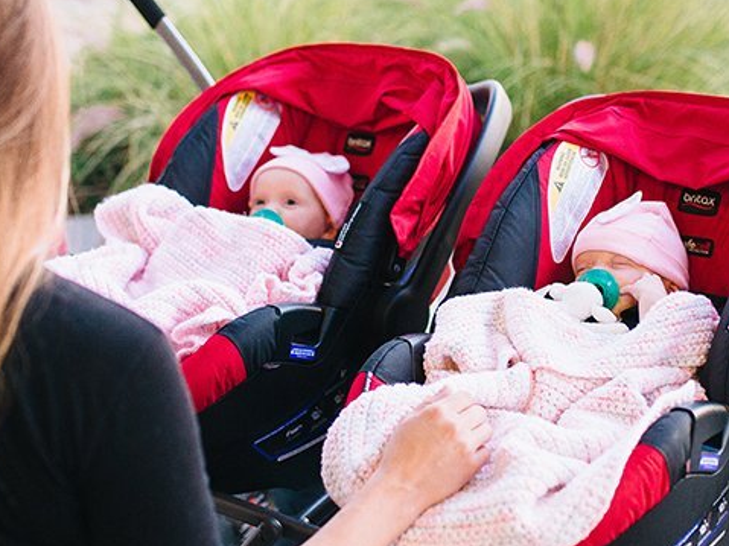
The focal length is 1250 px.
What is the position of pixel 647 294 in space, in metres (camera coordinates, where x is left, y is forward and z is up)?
(-0.50, 2.19, -0.04)

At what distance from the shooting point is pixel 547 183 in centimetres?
235

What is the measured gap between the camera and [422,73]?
271 cm

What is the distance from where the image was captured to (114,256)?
2551 millimetres

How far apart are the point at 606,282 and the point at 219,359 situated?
27.9 inches

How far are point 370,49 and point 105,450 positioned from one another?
1820mm

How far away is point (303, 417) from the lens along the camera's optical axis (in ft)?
7.51

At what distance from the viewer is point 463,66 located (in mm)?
4781

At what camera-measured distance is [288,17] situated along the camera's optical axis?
496 centimetres

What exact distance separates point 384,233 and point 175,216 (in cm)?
52

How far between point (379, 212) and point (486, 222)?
0.70ft

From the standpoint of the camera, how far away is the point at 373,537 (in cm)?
146

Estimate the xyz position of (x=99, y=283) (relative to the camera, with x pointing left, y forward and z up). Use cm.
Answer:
(51, 240, -2)

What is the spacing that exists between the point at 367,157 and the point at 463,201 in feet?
1.58

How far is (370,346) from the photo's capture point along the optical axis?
2397mm

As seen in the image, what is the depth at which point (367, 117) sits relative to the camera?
2.82 meters

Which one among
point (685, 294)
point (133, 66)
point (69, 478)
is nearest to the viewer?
point (69, 478)

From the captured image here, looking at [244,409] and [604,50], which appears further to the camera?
[604,50]

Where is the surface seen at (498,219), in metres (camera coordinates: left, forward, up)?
(-0.25, 2.29, 0.10)

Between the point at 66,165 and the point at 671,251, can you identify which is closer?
the point at 66,165

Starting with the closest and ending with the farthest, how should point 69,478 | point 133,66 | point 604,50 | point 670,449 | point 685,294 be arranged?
point 69,478
point 670,449
point 685,294
point 604,50
point 133,66

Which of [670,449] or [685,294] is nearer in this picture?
[670,449]

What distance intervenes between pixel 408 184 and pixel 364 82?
1.85ft
